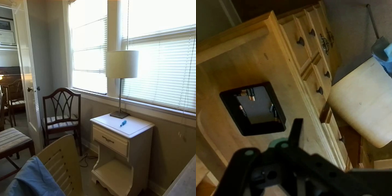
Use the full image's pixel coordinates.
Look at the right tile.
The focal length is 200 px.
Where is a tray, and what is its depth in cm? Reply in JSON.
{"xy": [254, 130], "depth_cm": 69.4}
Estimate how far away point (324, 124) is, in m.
0.71
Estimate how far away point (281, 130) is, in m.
0.66
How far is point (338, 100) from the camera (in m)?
1.00
